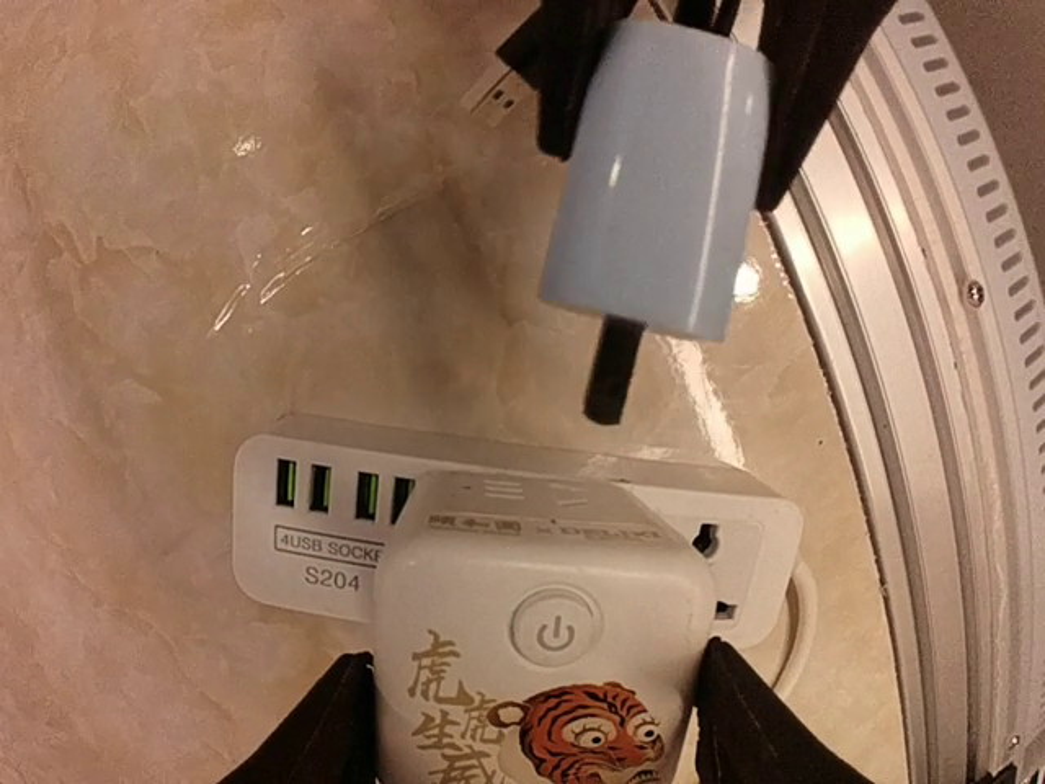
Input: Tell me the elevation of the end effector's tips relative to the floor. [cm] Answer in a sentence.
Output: The tips are 8.1 cm up.
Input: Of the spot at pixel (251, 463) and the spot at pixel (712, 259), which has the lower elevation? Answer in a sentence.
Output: The spot at pixel (251, 463) is lower.
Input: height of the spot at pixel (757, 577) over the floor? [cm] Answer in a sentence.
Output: Its height is 3.3 cm.
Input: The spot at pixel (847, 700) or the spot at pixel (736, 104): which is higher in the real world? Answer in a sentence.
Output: It's the spot at pixel (736, 104).
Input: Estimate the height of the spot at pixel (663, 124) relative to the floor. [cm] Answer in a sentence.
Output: It's 10.0 cm up.
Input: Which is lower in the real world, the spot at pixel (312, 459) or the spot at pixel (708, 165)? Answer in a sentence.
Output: It's the spot at pixel (312, 459).
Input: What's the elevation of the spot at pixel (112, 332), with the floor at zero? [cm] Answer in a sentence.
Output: Its height is 0.0 cm.
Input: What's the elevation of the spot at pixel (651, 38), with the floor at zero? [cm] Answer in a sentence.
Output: Its height is 10.0 cm.
